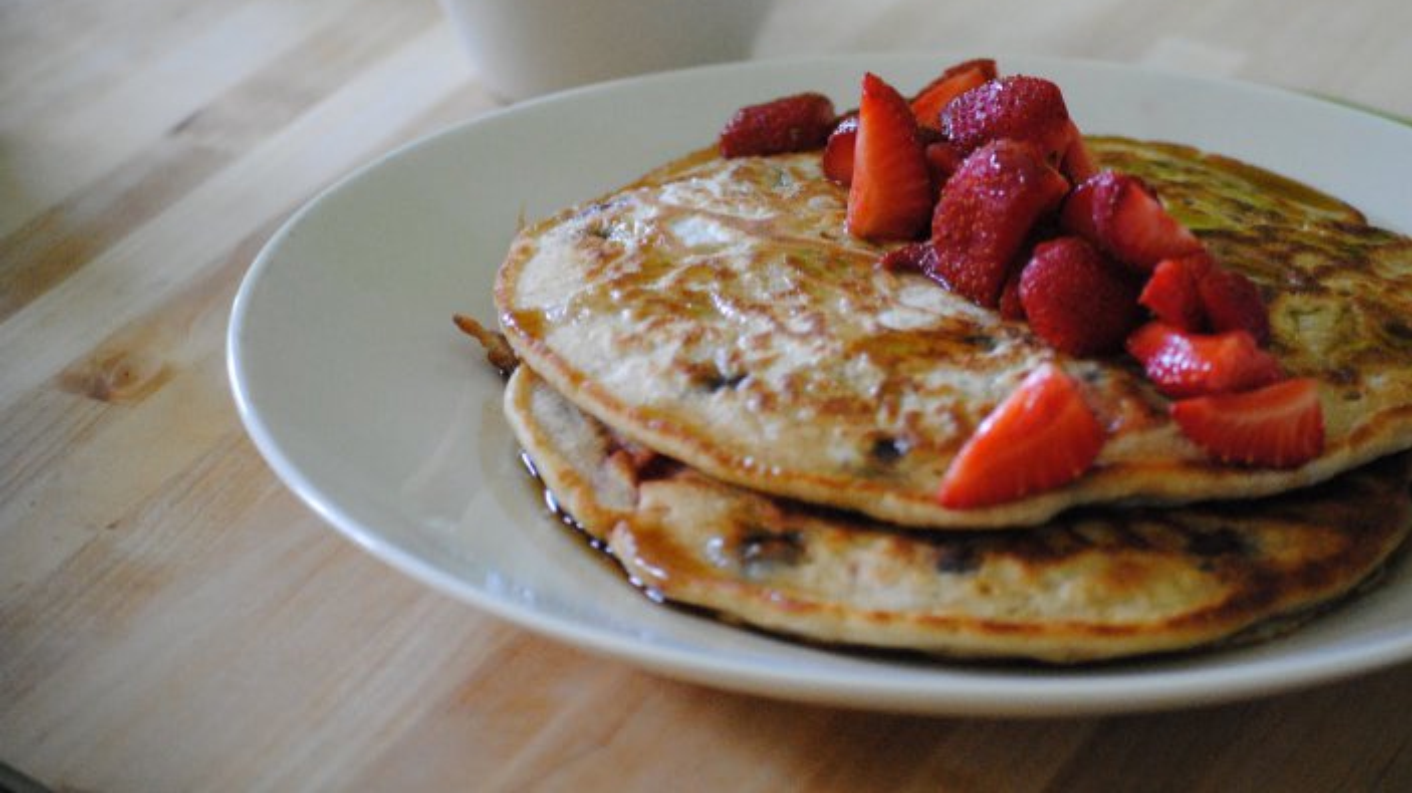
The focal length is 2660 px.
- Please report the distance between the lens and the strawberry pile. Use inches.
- ~16.4 in
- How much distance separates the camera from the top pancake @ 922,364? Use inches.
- ~16.5 in
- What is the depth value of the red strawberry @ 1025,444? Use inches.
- ~15.4 in
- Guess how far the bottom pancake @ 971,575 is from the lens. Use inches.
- ~15.3 in
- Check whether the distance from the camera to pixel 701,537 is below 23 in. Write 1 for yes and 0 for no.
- 1
